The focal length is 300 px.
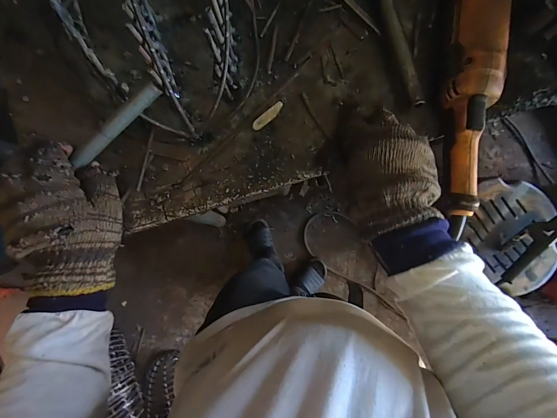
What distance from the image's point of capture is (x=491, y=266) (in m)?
0.84

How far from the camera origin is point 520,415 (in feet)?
0.74

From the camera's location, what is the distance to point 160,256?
1283mm

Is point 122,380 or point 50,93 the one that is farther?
point 122,380

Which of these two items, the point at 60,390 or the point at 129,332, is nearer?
the point at 60,390

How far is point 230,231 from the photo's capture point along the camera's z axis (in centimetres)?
126.2

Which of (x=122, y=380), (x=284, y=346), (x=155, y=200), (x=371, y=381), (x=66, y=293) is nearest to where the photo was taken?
(x=371, y=381)

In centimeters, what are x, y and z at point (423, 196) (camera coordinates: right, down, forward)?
(14.3, -1.2, 29.8)

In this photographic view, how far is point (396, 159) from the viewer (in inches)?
11.73

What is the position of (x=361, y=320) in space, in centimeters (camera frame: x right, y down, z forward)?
(8.7, 11.7, 31.7)

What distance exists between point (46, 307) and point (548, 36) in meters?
0.66

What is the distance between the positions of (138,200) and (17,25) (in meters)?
0.28

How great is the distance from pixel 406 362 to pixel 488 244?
2.417ft

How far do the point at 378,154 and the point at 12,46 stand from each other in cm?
46.5

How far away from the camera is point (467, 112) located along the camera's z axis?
0.34 metres

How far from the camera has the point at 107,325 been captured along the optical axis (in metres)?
0.33

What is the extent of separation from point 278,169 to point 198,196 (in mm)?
104

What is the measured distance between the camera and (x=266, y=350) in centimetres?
26.3

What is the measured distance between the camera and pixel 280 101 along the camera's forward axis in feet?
1.27

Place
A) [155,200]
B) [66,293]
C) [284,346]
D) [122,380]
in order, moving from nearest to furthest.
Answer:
[284,346], [66,293], [155,200], [122,380]

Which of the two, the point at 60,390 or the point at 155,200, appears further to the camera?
the point at 155,200

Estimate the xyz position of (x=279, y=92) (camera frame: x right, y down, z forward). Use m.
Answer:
(0.001, -0.151, 0.392)

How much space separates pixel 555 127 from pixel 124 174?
1.61 meters
